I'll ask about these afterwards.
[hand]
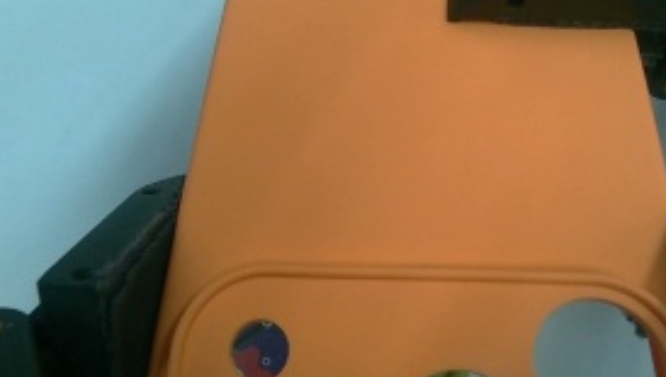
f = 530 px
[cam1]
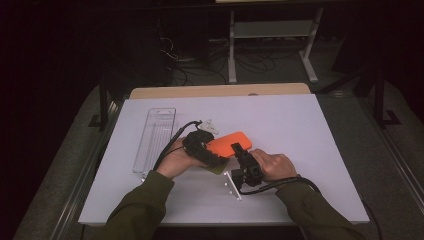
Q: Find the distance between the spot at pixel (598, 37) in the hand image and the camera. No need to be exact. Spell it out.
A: Eight centimetres.
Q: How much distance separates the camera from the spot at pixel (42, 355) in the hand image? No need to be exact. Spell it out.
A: Seven centimetres.
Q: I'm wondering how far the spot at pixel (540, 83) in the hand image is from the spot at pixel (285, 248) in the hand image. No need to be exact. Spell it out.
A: Five centimetres.
